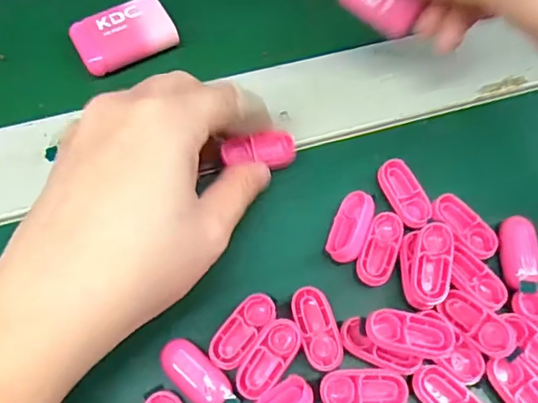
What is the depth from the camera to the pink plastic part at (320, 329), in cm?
22.3
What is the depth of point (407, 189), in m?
0.246
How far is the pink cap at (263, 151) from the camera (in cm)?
24.5
